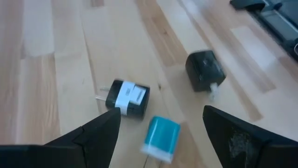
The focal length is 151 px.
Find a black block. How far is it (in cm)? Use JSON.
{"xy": [204, 70], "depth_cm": 16.6}
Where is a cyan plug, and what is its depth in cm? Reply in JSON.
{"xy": [160, 137], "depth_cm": 13.4}
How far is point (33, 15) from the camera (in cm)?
24.3
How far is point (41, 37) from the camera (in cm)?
22.2
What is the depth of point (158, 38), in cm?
22.7
